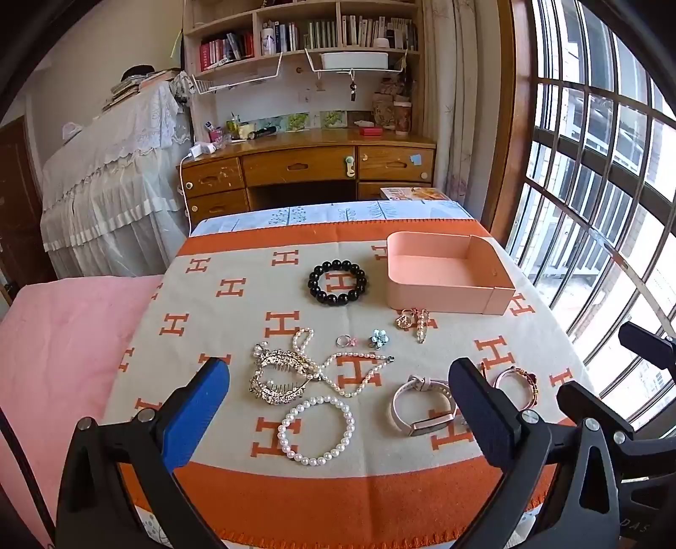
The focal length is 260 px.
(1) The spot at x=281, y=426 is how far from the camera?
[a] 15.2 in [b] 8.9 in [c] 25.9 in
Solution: [b] 8.9 in
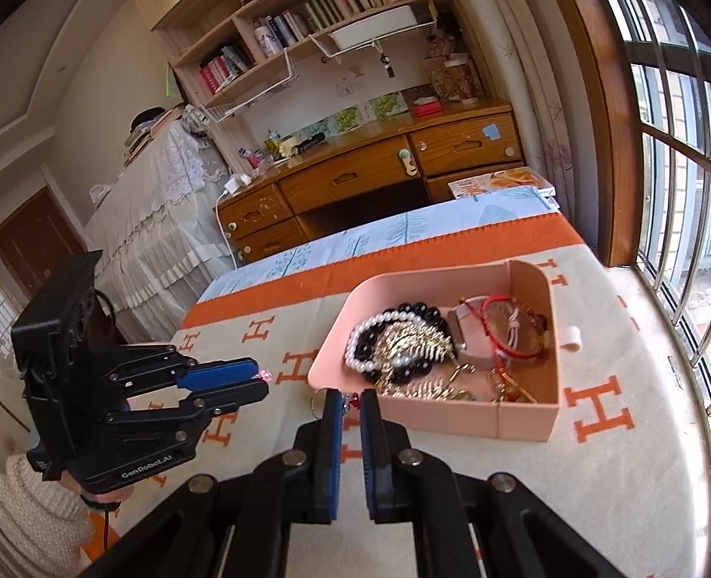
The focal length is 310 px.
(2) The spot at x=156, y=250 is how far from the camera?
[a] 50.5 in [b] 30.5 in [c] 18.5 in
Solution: [a] 50.5 in
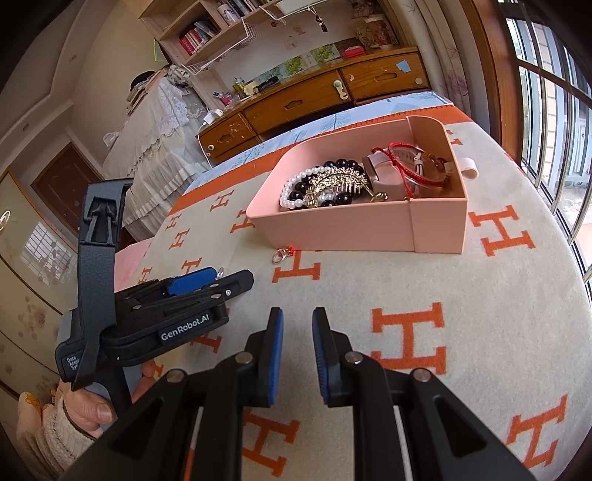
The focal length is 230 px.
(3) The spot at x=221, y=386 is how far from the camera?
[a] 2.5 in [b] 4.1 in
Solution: [a] 2.5 in
